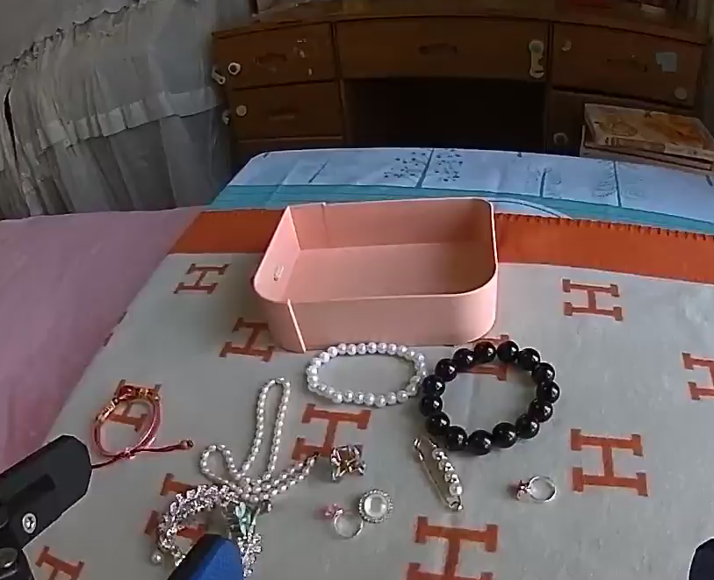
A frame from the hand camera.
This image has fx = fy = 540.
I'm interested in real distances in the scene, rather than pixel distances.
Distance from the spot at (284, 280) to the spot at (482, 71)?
0.911 m.
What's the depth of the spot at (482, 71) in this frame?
1.150 m.
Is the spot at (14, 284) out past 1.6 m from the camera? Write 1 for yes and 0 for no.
0
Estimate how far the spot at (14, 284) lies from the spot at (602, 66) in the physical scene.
1.262 m.
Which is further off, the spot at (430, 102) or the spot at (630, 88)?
The spot at (430, 102).
